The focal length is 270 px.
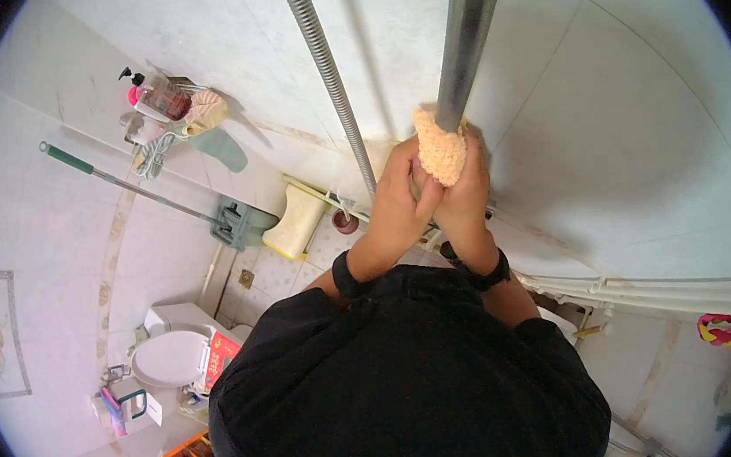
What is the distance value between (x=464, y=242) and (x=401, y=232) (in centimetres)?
7.9

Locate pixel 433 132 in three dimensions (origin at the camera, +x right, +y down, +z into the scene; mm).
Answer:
(62, -88, 232)

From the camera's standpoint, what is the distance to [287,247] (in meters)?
1.405

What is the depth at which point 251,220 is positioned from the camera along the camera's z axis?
1.316 meters

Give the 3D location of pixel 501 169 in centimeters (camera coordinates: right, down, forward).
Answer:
(19.7, -8.6, 35.0)

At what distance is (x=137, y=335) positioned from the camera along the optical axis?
38.04 inches

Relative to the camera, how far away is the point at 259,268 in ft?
5.401

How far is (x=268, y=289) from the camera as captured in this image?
160.1 cm

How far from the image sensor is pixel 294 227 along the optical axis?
143.3cm

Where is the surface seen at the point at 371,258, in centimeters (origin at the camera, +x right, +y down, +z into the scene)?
(0.7, 3.4, 31.0)

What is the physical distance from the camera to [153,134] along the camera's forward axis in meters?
0.533

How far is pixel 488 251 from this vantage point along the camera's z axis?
12.01 inches

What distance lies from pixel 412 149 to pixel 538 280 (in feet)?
3.528

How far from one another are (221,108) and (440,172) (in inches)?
19.65

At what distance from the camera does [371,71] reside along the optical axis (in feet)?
0.895

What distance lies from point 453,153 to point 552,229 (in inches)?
13.80
